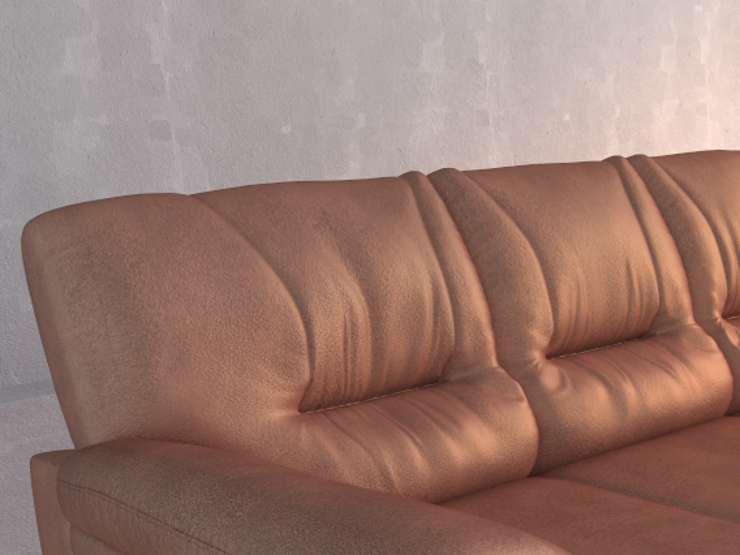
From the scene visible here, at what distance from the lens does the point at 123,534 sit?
1408 mm

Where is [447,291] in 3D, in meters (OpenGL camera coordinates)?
(0.13, -0.02, -1.95)

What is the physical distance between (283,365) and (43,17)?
1.23 meters

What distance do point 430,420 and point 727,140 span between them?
2684 millimetres

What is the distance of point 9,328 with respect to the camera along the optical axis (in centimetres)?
254

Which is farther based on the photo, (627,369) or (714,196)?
(714,196)

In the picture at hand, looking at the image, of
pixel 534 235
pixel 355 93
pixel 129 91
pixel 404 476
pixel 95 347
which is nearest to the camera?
pixel 95 347

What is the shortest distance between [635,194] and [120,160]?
1168mm

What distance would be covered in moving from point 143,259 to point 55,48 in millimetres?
1098

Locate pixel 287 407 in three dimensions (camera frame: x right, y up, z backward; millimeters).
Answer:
(-125, -196, -1737)

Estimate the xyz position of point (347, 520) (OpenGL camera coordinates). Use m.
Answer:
(-0.02, -0.24, -1.12)

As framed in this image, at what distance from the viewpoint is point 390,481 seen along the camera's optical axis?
5.65ft

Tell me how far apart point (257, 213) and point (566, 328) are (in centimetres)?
64

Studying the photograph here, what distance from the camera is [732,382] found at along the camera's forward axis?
228cm

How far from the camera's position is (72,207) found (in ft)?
5.54

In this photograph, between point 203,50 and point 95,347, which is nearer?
point 95,347

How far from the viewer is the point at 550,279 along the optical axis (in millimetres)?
2090

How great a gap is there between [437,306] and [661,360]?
0.52m

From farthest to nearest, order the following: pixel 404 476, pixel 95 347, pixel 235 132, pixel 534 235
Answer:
pixel 235 132
pixel 534 235
pixel 404 476
pixel 95 347

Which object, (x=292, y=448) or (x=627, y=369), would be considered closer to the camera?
(x=292, y=448)

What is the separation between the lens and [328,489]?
48.4 inches

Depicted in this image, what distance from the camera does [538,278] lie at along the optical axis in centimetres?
207

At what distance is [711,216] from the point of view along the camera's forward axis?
2442 millimetres
